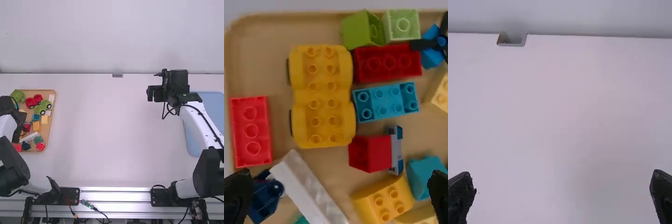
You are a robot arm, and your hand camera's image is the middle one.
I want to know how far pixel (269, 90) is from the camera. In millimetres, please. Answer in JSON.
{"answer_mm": 184}
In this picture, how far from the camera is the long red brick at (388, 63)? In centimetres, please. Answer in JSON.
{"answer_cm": 18.1}
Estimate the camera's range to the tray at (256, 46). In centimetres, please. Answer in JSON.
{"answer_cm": 18.5}
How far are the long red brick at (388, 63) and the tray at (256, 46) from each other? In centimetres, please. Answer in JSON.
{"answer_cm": 13.4}
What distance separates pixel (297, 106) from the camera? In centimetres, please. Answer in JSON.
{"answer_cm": 16.1}
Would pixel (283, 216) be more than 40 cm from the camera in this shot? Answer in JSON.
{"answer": false}
